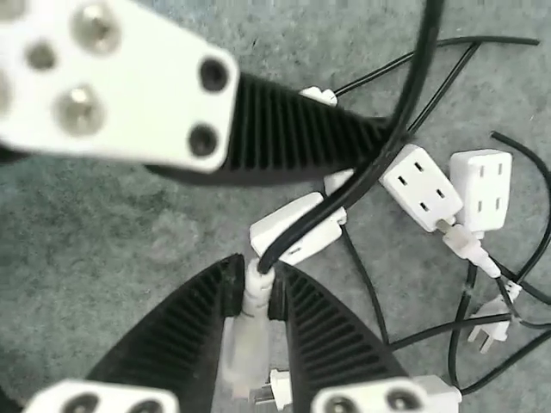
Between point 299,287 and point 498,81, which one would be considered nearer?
point 299,287

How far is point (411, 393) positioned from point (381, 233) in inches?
7.27

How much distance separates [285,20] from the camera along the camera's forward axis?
0.216 m

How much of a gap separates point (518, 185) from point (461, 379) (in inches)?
5.86

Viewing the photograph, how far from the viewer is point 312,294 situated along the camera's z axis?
0.359ft

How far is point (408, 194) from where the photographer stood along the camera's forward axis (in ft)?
0.748

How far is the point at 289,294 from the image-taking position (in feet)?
0.364

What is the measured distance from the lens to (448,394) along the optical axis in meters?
0.270

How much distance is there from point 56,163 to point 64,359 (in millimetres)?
124

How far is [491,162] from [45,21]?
23.7cm

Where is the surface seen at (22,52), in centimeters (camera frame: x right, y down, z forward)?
(-3.1, -1.8, 4.6)

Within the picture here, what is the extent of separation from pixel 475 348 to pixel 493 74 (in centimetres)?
19.2

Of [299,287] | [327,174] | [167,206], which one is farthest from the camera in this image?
[167,206]

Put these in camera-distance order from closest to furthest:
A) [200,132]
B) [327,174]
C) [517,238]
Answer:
[200,132], [327,174], [517,238]

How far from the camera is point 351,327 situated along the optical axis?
0.316 feet

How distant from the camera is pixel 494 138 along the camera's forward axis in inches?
9.78

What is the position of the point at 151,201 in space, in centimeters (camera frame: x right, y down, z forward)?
(-7.9, -0.3, 22.9)

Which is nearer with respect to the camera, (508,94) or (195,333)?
(195,333)

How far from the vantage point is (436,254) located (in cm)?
26.2

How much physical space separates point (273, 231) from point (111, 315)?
0.382ft

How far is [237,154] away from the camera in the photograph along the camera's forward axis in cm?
7.4

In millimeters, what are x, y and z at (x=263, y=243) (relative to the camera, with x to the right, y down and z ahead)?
(-13, 21, 221)

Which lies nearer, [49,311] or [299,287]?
[299,287]
